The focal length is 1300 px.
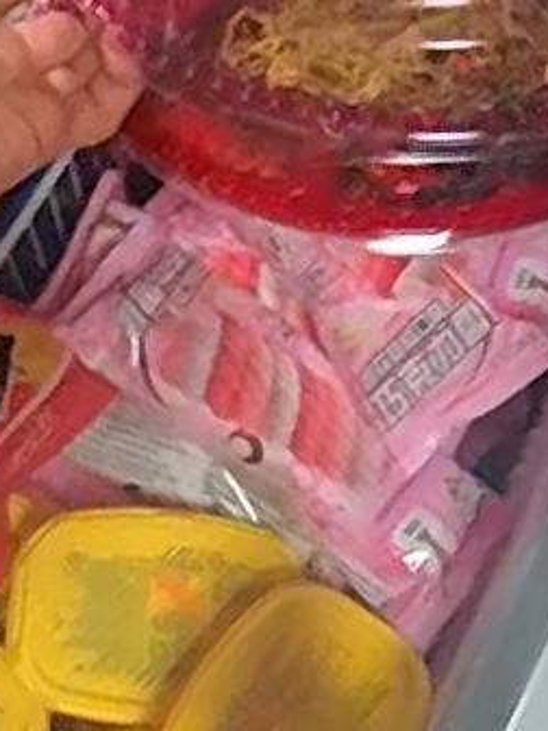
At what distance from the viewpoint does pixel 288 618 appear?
513 millimetres

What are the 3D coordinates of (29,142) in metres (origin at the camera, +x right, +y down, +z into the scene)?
(-0.073, -0.067, 0.384)

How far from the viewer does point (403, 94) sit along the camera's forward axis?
401 mm

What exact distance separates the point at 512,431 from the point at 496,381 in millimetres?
73

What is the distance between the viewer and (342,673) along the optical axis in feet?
1.678

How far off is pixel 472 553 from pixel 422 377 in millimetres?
79

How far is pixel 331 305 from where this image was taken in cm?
55.2

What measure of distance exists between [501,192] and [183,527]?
0.646 feet

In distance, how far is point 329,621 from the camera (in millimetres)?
516

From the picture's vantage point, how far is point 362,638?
20.33 inches

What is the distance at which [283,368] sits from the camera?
0.552 metres

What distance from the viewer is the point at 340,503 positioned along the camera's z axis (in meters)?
0.530

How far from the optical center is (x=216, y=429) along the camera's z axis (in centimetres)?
53.1

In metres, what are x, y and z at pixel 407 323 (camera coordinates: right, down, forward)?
(0.055, -0.018, 0.546)

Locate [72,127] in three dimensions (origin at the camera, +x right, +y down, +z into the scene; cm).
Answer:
(-6.3, -7.5, 40.3)

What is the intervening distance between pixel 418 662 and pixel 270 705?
6.3cm
